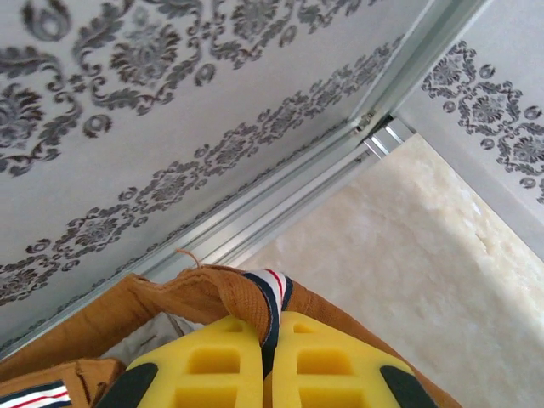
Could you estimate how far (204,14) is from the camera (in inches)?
5.51

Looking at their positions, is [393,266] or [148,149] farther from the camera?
[393,266]

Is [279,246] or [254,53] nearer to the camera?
[254,53]

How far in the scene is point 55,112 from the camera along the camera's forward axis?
0.130 meters

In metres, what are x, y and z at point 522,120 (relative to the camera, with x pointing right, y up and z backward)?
(0.258, 0.087, -0.333)

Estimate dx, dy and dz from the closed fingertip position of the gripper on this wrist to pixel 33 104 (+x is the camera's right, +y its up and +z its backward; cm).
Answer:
(-8.6, 7.2, -2.7)

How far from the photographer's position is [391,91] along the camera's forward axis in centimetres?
40.7

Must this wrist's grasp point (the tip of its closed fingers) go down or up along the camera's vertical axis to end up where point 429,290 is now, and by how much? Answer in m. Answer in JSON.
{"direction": "down", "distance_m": 0.051}

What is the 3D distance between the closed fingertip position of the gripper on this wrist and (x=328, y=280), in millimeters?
242

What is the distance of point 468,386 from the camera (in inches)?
12.25

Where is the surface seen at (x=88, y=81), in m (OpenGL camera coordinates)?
(-0.069, 0.049, -0.129)

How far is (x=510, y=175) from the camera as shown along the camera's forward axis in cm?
37.0

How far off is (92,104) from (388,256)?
0.996 feet

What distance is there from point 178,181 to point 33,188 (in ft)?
0.365

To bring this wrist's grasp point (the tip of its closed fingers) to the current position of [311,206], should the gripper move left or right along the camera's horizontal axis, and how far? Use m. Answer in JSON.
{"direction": "right", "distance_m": 0.047}

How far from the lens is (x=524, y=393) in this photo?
0.318m

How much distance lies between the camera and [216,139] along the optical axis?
24.5 centimetres

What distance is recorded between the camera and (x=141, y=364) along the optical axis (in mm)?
64

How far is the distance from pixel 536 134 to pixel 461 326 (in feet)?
0.677

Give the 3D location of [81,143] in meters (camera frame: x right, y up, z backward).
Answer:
(-0.085, 0.029, -0.153)

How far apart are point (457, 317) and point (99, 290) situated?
0.360 m

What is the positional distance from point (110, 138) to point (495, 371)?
1.279 ft

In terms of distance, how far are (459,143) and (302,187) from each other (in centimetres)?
19.9

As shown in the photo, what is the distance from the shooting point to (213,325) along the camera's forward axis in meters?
0.081
